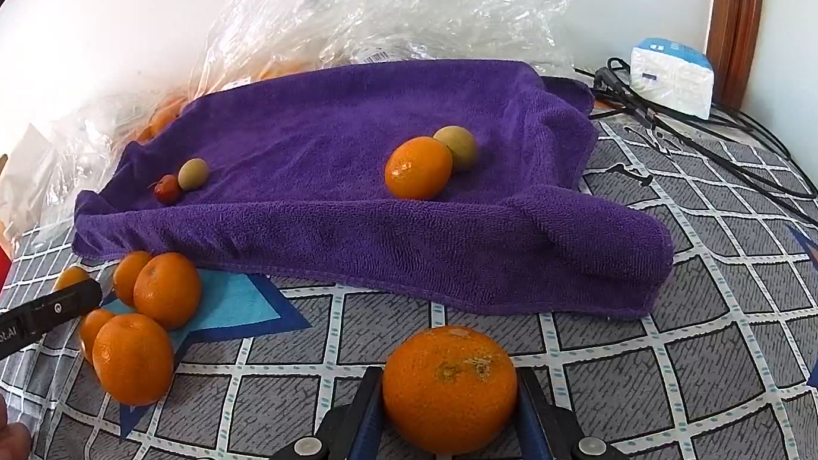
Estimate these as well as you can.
Suppose a depth sensor's output is colored so far things are bright and near things are dark. Which of the larger orange near (x=450, y=382) or the small orange near (x=417, y=170) shows up darker?
A) the small orange
B) the larger orange
B

A robot must reject the incorrect claim about distance to the camera. Which does it reject: the larger orange near (x=450, y=382) is nearer or the small orange near (x=417, y=170) is nearer?
A) the larger orange is nearer
B) the small orange is nearer
B

